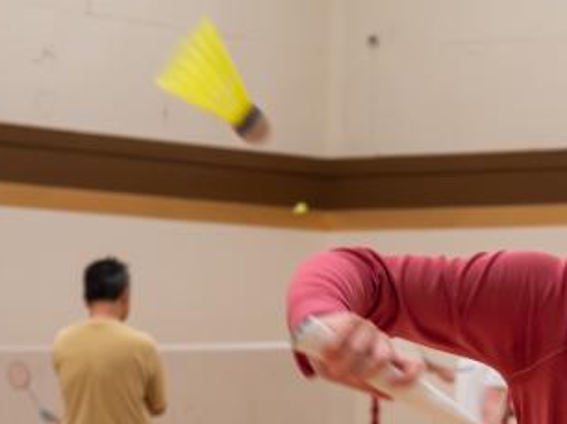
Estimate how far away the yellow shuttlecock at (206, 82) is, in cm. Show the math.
Endpoints: (164, 65), (269, 135)
Actual size ≈ 27.4 cm
Apparent size = √((269 - 164)² + (135 - 65)²) = 126 px
Focal length ≈ 2440 px
Depth = focal length · actual size / apparent size = 2440 · 27.4 / 126 = 530.6 cm
